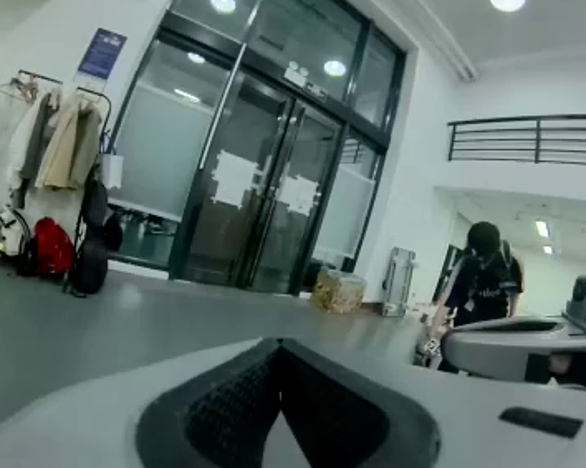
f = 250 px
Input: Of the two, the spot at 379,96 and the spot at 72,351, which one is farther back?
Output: the spot at 379,96
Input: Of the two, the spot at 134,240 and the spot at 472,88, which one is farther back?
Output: the spot at 472,88
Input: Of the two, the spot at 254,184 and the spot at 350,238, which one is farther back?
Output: the spot at 350,238
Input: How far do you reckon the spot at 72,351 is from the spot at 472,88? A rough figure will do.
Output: about 6.8 meters
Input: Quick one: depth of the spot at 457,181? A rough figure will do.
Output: about 4.0 meters
